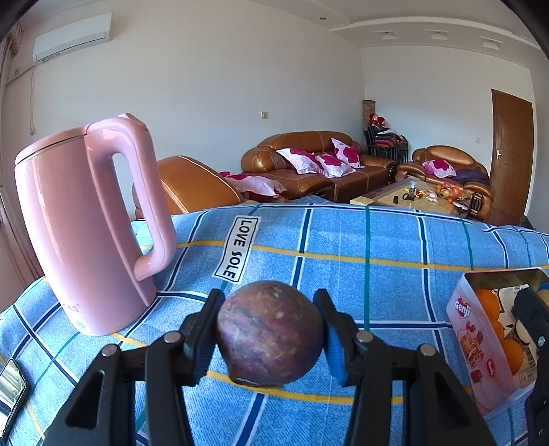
<question>Is the pink kettle at (90, 225) out past 0.1 m from the camera?</question>
<answer>yep</answer>
<question>Is the large purple passion fruit at (270, 333) or the spot at pixel (398, 83) the nearer one?</question>
<answer>the large purple passion fruit at (270, 333)</answer>
<question>Estimate the camera's range to the spot at pixel (315, 100).</question>
<answer>2.89 m</answer>
<question>Could you estimate how far the spot at pixel (299, 115) is from the camera?</question>
<answer>2.77 m</answer>
<question>The spot at pixel (396, 111) and the spot at pixel (399, 255): which of them is farther from the lens?</question>
<answer>the spot at pixel (396, 111)</answer>
<question>Could you estimate how far the spot at pixel (323, 143) is from the camera?</question>
<answer>2.76 m</answer>
